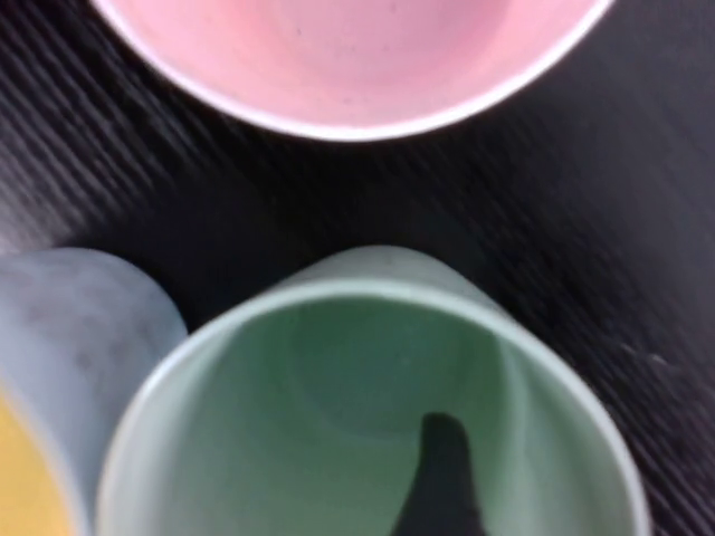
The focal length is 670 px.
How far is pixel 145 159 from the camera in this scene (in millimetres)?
203

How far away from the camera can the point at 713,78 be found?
0.182 meters
